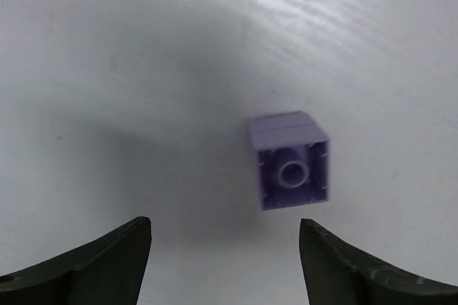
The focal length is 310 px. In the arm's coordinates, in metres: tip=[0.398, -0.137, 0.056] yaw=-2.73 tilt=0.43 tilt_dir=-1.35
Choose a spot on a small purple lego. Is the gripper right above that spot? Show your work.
Small purple lego: at (290, 143)
Going straight down, the gripper lands at: (219, 188)
Gap right in the picture ≈ 0.028 m
Gap up in the picture ≈ 0.042 m
Picture right, in the arm's axes = (cos(yaw), sin(yaw)) = (cos(-2.73), sin(-2.73)) = (-0.916, -0.400)
Picture up, in the arm's axes = (-sin(yaw), cos(yaw)) = (0.400, -0.916)
Move = gap right · picture right + gap up · picture up = 0.028 · (-0.916, -0.400) + 0.042 · (0.400, -0.916) = (-0.009, -0.050) m
Goal = tip + move = (0.398, -0.137) + (-0.009, -0.050) = (0.389, -0.187) m
Distance to move = √((-0.009)² + (-0.050)²) = 0.051 m
Lined up (within 0.02 m)? 0.051 ≥ 0.02, so no
